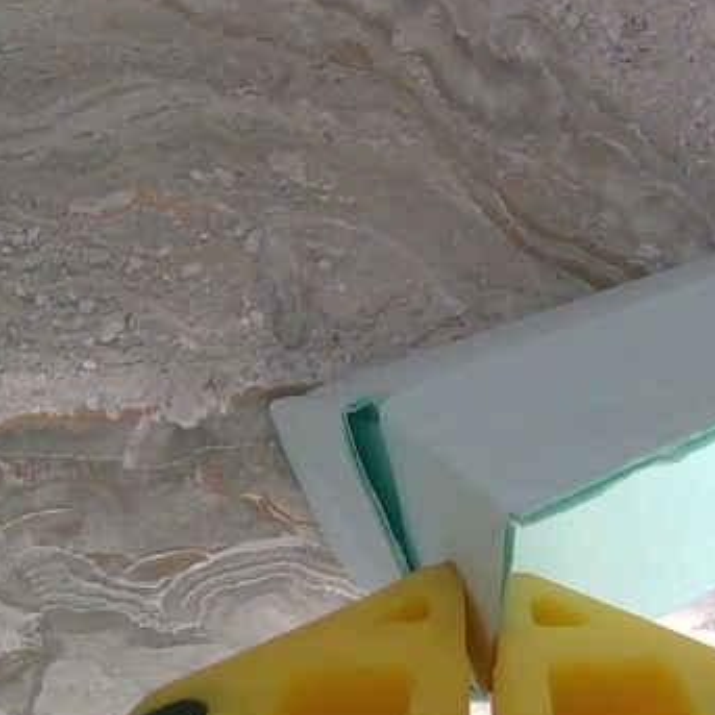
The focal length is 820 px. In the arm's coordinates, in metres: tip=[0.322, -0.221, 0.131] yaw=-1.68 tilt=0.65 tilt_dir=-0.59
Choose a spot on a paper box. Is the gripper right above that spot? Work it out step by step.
Paper box: at (630, 447)
Where the gripper would land: (333, 519)
Gap right in the image: about 0.020 m
Gap up in the image: about 0.019 m
Image right, in the arm's axes = (cos(yaw), sin(yaw)) = (cos(-1.68), sin(-1.68)) = (-0.109, -0.994)
Image up, in the arm's axes = (-sin(yaw), cos(yaw)) = (0.994, -0.109)
Move = gap right * image right + gap up * image up = 0.020 * (-0.109, -0.994) + 0.019 * (0.994, -0.109) = (0.017, -0.022) m
Goal = tip + move = (0.322, -0.221) + (0.017, -0.022) = (0.339, -0.243) m
Distance to move = sqrt(0.017^2 + (-0.022)^2) = 0.028 m
Lined up (within 0.02 m)? 0.028 >= 0.02, so no
